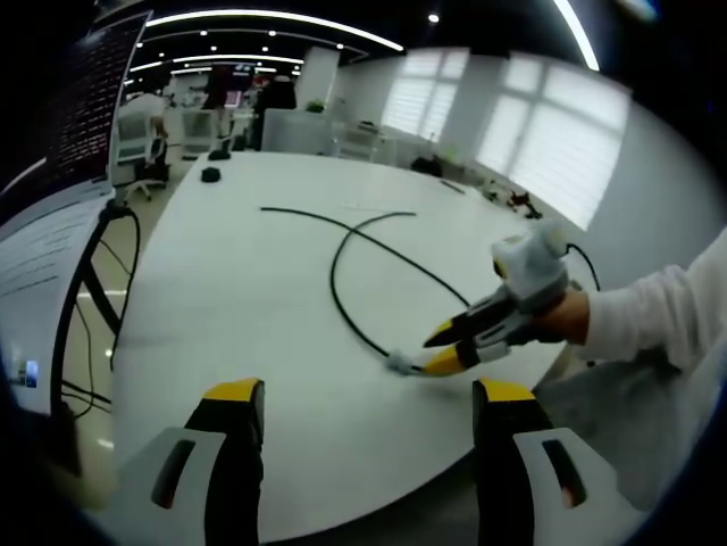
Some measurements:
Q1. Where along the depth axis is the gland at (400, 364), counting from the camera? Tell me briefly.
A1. The range from the camera to the gland at (400, 364) is 27.0 cm.

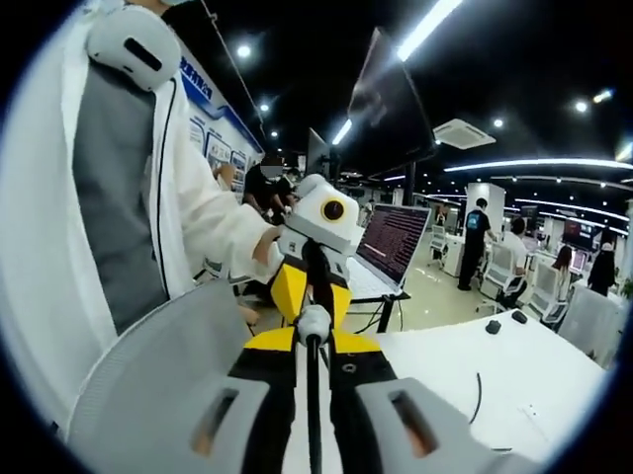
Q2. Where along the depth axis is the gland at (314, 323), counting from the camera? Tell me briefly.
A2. The range from the camera to the gland at (314, 323) is 11.7 cm.

